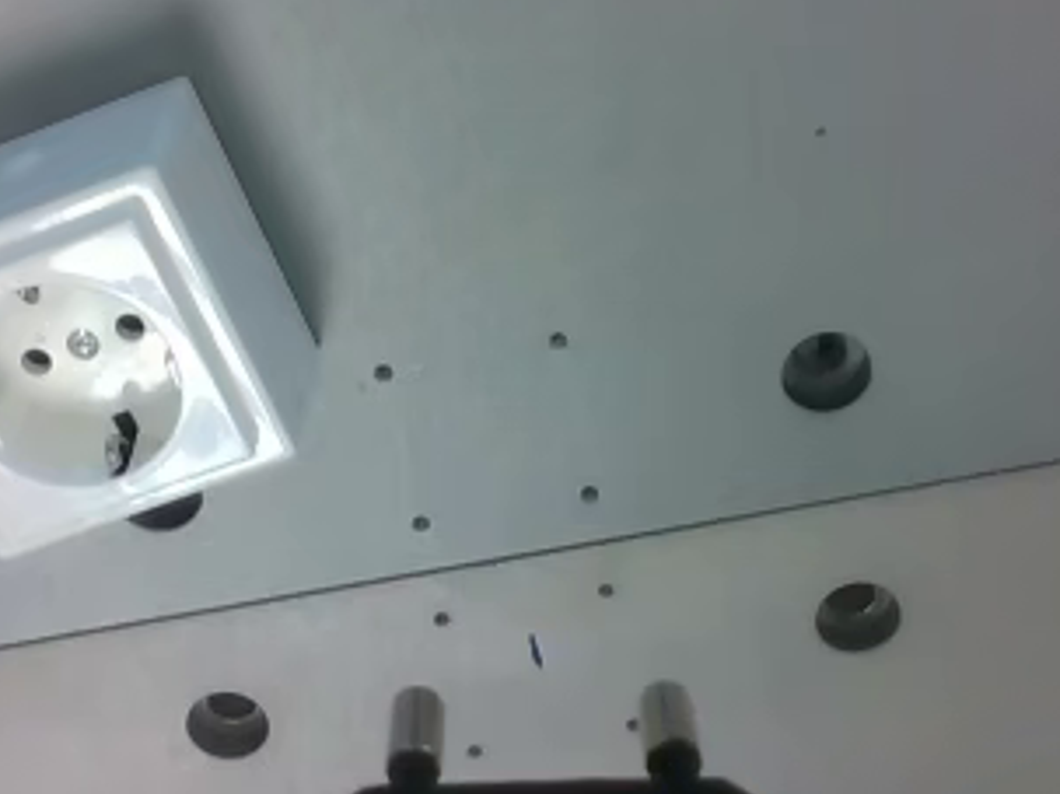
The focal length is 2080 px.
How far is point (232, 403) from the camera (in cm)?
37.6
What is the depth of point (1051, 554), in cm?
45.3
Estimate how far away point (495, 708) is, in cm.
47.0
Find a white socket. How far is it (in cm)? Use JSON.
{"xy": [68, 299], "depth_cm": 38.1}
